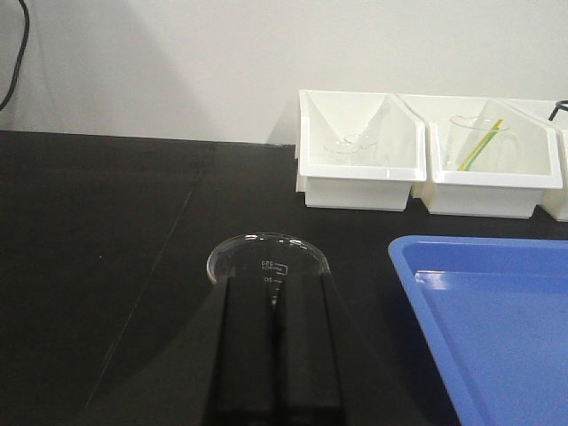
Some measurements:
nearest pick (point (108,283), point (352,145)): Point (108,283)
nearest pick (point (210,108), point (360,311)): Point (360,311)
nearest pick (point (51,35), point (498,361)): Point (498,361)
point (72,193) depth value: 0.587 m
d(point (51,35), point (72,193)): 0.329 m
